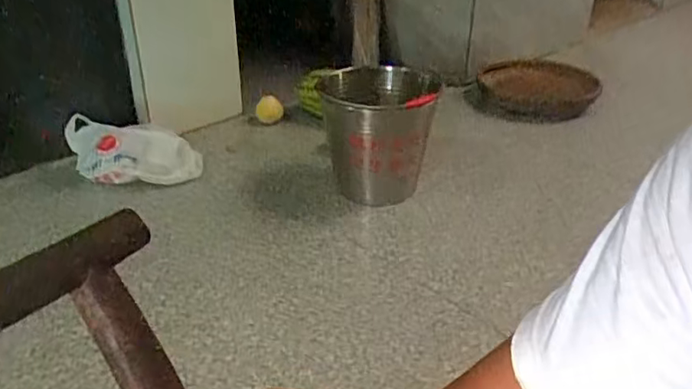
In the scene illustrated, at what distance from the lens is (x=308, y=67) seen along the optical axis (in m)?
1.67

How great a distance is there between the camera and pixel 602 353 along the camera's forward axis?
293mm

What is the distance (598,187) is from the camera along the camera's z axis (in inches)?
68.30

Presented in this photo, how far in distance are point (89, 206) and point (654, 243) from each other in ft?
4.27

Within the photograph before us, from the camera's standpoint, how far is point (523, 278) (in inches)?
52.27

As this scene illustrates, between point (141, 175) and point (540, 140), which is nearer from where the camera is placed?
point (141, 175)

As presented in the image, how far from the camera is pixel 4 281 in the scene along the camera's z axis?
0.34 m

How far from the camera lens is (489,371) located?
1.248ft

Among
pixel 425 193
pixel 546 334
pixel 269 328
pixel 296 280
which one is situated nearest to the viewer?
pixel 546 334

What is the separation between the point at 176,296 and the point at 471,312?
0.60 meters

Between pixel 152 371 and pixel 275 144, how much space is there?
1.44 meters

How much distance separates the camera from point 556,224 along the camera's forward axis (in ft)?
5.16

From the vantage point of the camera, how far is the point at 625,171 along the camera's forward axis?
5.616 feet

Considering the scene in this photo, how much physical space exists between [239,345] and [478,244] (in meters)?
0.64

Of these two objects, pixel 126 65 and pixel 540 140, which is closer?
pixel 126 65

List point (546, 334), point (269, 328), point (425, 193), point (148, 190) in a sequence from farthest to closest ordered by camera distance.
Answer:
point (425, 193)
point (148, 190)
point (269, 328)
point (546, 334)

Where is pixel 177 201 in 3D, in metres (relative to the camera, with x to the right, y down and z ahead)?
(-0.400, 0.015, 1.409)

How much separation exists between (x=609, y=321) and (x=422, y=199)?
49.32 inches

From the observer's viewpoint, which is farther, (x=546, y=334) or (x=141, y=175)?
(x=141, y=175)

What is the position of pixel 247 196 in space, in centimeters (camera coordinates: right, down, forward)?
(-24.7, 0.5, 149.3)

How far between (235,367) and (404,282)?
1.340ft

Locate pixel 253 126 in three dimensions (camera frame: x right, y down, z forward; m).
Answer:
(-0.279, -0.205, 1.801)

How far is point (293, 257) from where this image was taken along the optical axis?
4.354ft
